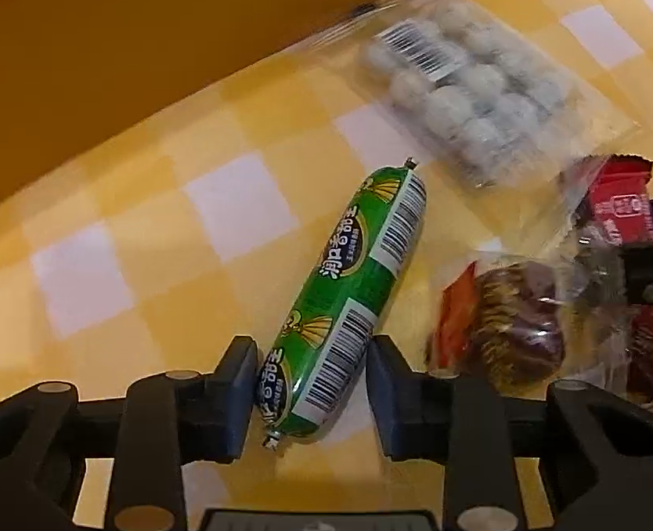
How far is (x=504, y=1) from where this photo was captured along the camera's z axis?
0.22 metres

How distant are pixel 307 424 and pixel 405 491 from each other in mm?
40

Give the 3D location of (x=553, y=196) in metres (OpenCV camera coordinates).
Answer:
(0.075, -0.022, 0.182)

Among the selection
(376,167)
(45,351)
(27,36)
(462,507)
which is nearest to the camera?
(462,507)

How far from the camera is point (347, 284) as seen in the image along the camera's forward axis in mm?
153

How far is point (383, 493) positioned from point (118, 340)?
0.09 m

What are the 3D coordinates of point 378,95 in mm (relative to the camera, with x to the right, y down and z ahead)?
(19, -60, 202)

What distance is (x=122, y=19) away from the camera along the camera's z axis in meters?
0.15

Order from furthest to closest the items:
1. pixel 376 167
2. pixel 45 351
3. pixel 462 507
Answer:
pixel 376 167, pixel 45 351, pixel 462 507

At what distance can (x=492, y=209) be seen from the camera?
18.9 cm

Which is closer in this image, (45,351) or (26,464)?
(26,464)

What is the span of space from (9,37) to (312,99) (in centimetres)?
10.6

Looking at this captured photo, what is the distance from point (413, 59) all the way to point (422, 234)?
6.1cm

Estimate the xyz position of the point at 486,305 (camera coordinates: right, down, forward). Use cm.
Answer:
(4.0, 1.0, 14.4)

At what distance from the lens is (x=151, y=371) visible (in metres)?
0.17

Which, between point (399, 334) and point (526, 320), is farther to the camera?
point (399, 334)

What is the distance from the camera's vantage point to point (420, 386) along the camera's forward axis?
0.366 ft

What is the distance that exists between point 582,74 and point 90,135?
188mm

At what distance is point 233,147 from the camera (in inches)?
7.55

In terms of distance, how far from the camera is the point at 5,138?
0.16 m

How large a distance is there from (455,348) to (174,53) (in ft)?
0.41

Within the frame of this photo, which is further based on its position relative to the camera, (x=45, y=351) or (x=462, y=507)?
(x=45, y=351)

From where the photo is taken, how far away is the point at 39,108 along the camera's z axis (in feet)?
0.51
